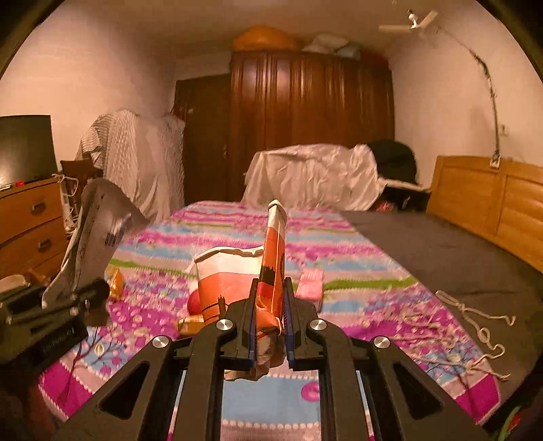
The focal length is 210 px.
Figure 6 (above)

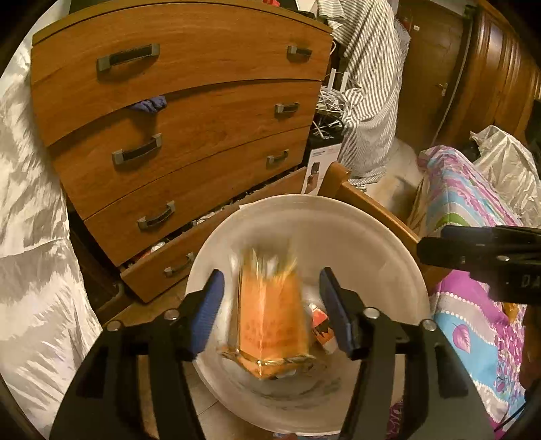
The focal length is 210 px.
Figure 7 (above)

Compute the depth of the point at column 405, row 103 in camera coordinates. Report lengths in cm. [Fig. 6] about 165.7 cm
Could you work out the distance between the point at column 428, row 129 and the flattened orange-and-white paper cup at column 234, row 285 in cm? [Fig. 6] about 220.0 cm
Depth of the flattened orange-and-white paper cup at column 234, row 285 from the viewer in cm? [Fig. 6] about 12.1 cm
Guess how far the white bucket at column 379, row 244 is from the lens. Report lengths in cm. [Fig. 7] about 23.2 cm
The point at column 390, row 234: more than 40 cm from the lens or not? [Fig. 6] yes
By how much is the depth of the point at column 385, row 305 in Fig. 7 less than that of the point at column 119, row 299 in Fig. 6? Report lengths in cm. 12.2 cm
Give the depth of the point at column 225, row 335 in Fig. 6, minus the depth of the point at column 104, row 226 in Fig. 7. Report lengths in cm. -26.8 cm
